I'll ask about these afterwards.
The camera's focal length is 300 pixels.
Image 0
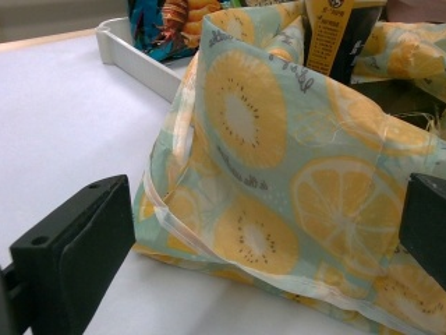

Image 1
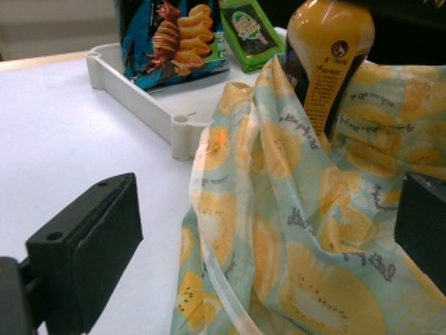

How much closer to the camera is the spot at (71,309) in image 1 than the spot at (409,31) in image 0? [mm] 168
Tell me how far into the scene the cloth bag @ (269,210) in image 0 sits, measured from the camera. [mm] 141
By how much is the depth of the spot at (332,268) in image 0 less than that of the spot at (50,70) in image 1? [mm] 239
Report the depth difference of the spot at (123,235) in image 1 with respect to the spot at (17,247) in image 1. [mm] -97
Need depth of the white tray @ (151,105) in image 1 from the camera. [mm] 273
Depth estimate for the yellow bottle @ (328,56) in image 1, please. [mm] 171
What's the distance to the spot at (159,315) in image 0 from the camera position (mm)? 151
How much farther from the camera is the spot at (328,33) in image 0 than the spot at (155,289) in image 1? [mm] 52
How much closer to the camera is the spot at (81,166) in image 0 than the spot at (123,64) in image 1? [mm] 124
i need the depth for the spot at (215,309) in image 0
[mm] 155
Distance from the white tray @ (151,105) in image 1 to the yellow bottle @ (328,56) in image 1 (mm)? 161
